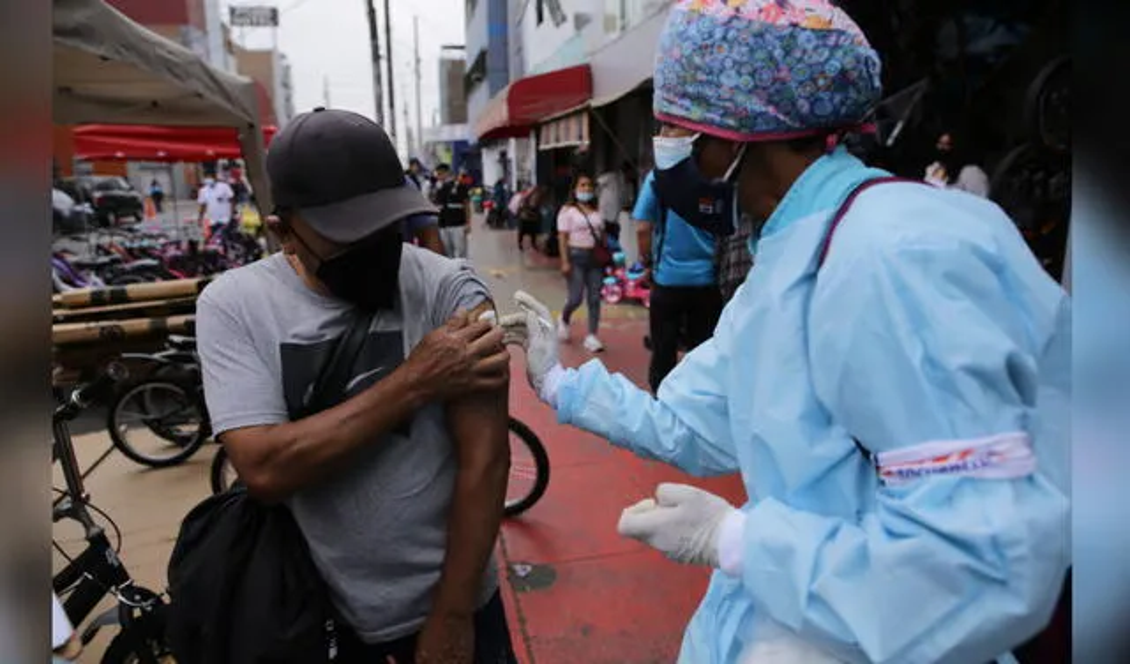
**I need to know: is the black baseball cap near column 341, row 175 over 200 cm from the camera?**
No

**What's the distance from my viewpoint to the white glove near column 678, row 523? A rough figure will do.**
About 133 cm

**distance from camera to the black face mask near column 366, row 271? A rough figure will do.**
About 151 cm

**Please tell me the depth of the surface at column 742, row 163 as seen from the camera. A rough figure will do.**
About 138 cm

